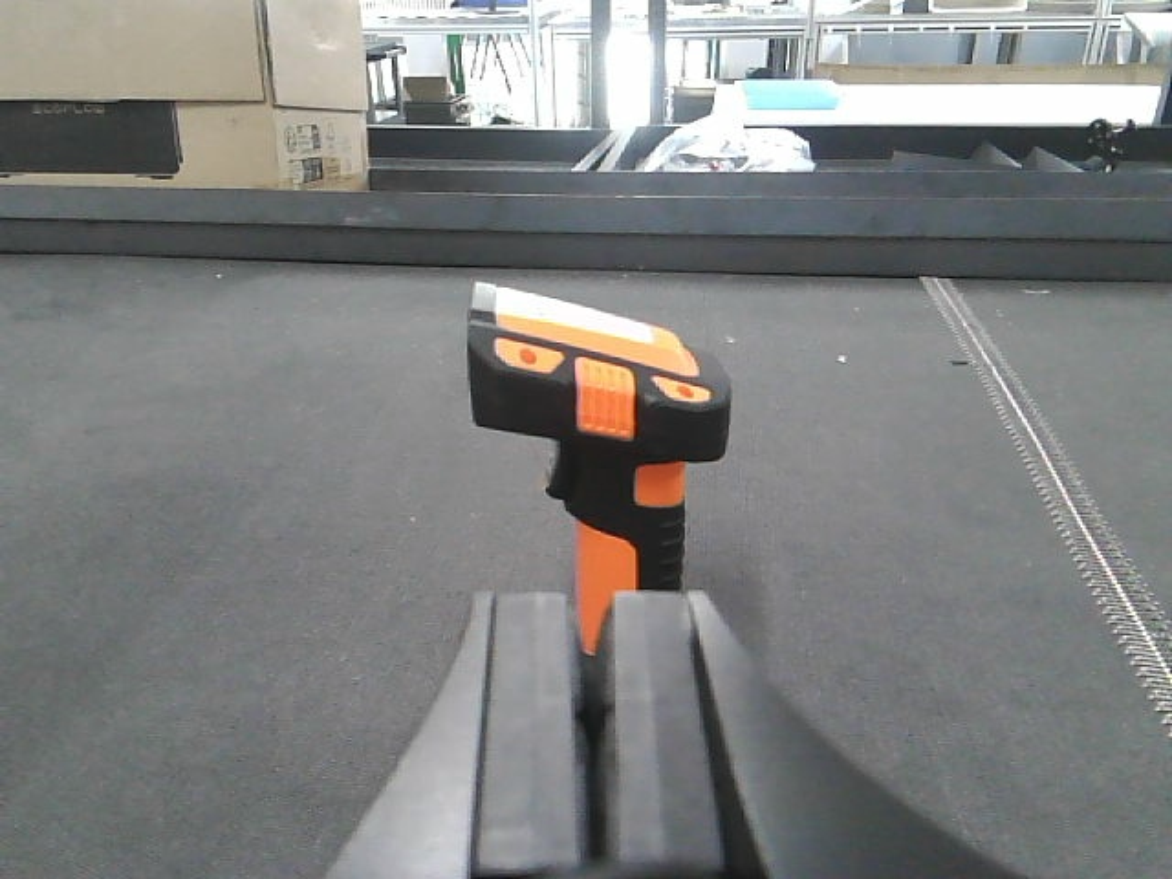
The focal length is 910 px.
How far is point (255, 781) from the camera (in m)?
0.372
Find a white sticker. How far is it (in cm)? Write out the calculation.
Pixel: (515, 303)
Endpoints: (496, 300), (651, 330)
Size in pixels = sqrt((651 - 496)**2 + (330 - 300)**2) = 158 px
Physical size ~ 6.1 cm
Distance from the camera = focal length * physical size / size in pixels = 910 * 6.1 / 158 = 35.1 cm
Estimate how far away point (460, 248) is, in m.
0.968
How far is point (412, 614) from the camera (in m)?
0.462
